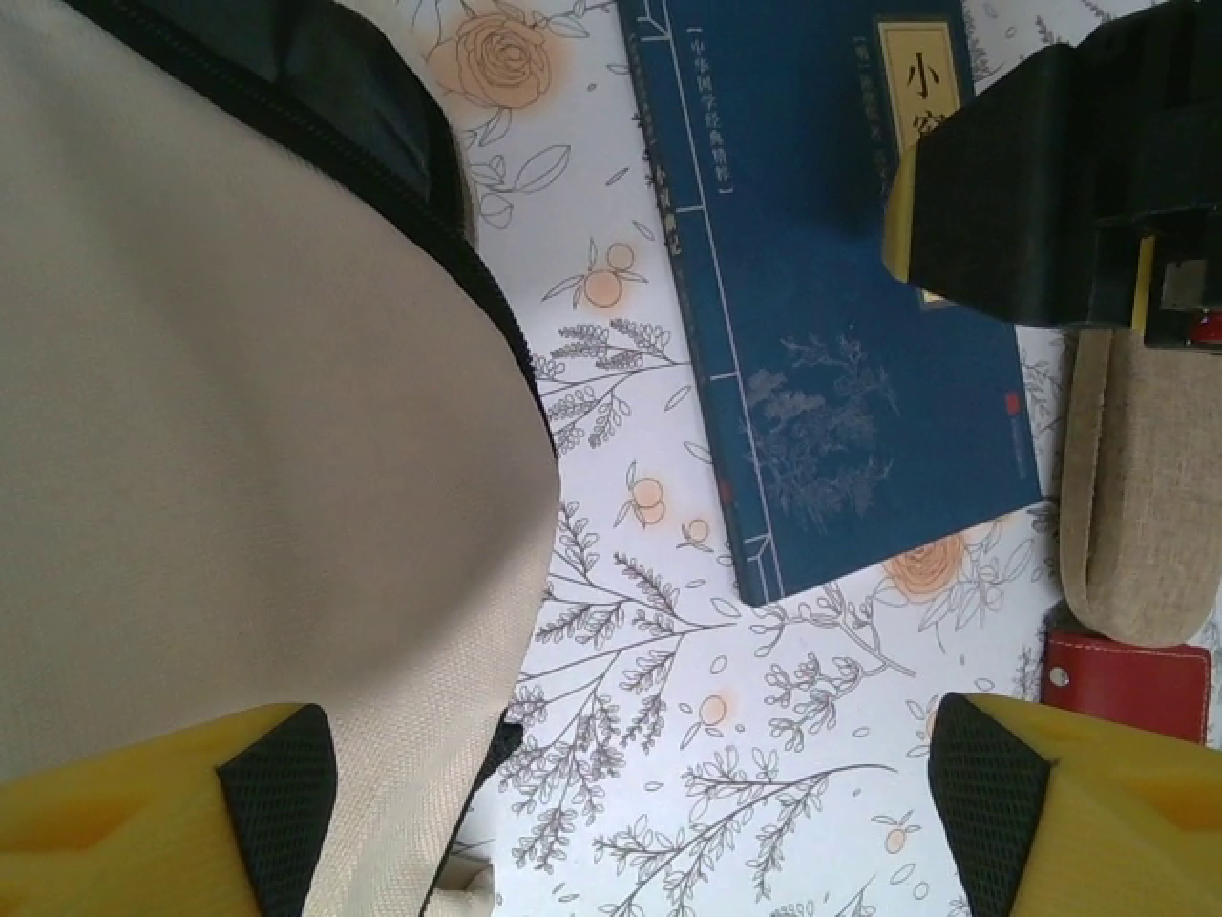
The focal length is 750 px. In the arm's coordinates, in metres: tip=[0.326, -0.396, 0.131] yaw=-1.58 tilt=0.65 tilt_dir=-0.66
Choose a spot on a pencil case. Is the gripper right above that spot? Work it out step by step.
Pencil case: pixel (1138, 497)
Where the gripper would land: (517, 657)
Error right in the image ≈ 0.239 m
Error up in the image ≈ 0.028 m
Image right, in the arm's axes = (cos(yaw), sin(yaw)) = (cos(-1.58), sin(-1.58)) = (-0.009, -1.000)
Image up, in the arm's axes = (-sin(yaw), cos(yaw)) = (1.000, -0.009)
Move = error right · image right + error up · image up = 0.239 · (-0.009, -1.000) + 0.028 · (1.000, -0.009) = (0.026, -0.239) m
Target = tip + move = (0.326, -0.396) + (0.026, -0.239) = (0.352, -0.635) m
Length of the move = √(0.026² + (-0.239)²) = 0.240 m
Lined up (within 0.02 m)? 0.240 ≥ 0.02, so no
